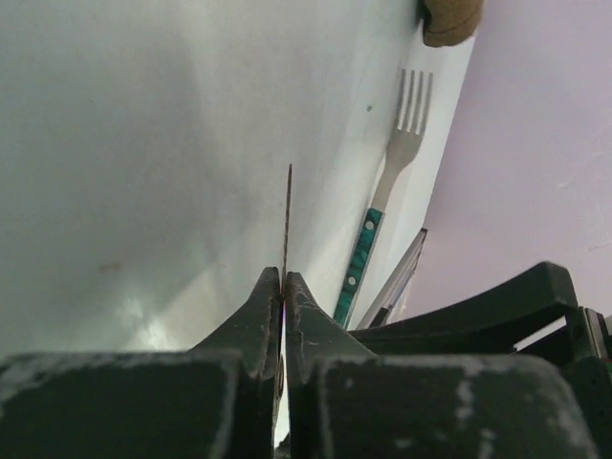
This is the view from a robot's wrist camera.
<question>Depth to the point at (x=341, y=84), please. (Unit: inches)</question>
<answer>Approximately 7.8 inches</answer>
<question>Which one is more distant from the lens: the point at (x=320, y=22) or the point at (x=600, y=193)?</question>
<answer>The point at (x=600, y=193)</answer>
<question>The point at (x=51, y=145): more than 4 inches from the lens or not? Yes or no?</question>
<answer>No</answer>
